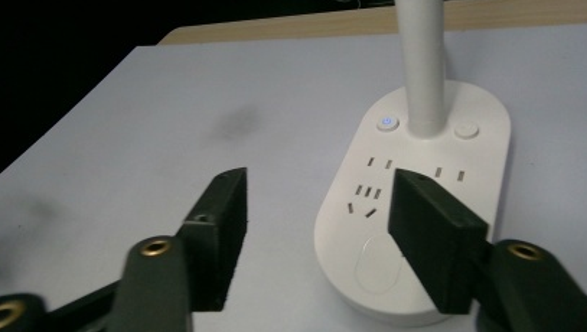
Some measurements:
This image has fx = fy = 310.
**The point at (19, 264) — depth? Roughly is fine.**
about 344 millimetres

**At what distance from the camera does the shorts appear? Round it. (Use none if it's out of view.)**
none

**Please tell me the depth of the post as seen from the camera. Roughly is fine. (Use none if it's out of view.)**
about 169 millimetres

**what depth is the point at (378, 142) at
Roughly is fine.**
about 226 millimetres

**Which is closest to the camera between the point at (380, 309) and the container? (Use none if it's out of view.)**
none

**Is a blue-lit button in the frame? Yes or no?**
yes

